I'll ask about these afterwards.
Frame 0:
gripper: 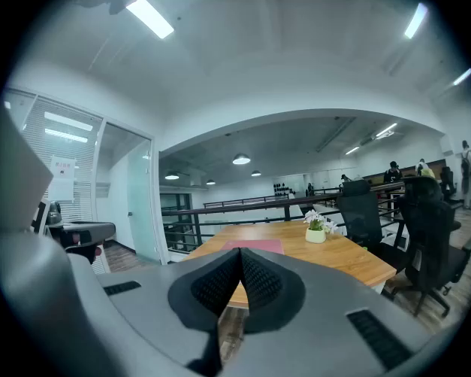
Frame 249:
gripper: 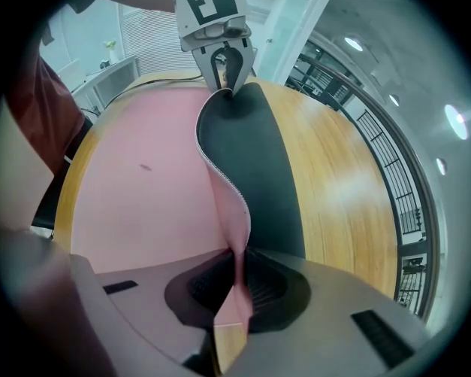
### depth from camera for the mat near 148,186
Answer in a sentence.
Relative to the camera, the mat near 148,186 sits at a depth of 0.4 feet.

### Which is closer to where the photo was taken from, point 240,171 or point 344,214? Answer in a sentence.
Comparing point 240,171 and point 344,214, the smaller distance from the camera belongs to point 240,171.

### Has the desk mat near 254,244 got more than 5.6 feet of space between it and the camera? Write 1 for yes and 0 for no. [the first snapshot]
0

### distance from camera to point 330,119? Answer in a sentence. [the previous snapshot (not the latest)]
Relative to the camera, point 330,119 sits at a depth of 9.9 feet.

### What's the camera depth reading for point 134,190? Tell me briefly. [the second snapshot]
In camera coordinates, point 134,190 has a depth of 0.4 feet.

